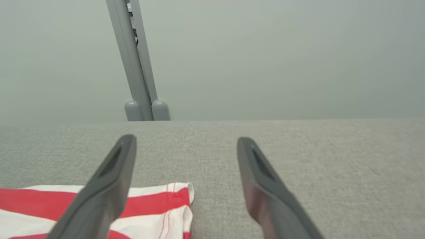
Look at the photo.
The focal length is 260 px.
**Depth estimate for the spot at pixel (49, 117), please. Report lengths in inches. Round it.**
26 inches

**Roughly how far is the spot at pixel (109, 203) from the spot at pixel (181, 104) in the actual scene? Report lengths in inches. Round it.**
21 inches

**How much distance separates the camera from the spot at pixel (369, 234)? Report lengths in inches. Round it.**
6 inches

